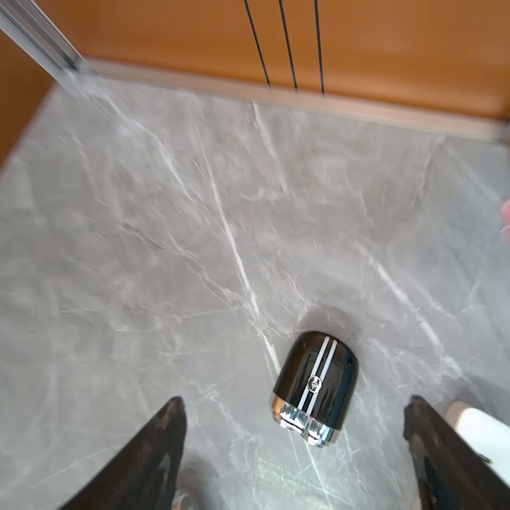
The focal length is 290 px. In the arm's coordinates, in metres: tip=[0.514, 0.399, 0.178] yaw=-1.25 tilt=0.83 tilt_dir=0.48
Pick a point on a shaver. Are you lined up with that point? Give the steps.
Shaver: at (314, 379)
Spot straight below the gripper: (326, 385)
Error right in the picture ≈ -0.008 m
Error up in the picture ≈ 0.004 m
Picture right, in the arm's axes = (cos(yaw), sin(yaw)) = (cos(-1.25), sin(-1.25)) = (0.315, -0.949)
Picture up, in the arm's axes = (-sin(yaw), cos(yaw)) = (0.949, 0.315)
Move = error right × picture right + error up × picture up = -0.008 × (0.315, -0.949) + 0.004 × (0.949, 0.315) = (0.001, 0.009) m
New position = tip + move = (0.514, 0.399) + (0.001, 0.009) = (0.515, 0.408) m
Length of the move = √(0.001² + 0.009²) = 0.009 m
Lined up (within 0.02 m)? 0.009 < 0.02, so yes
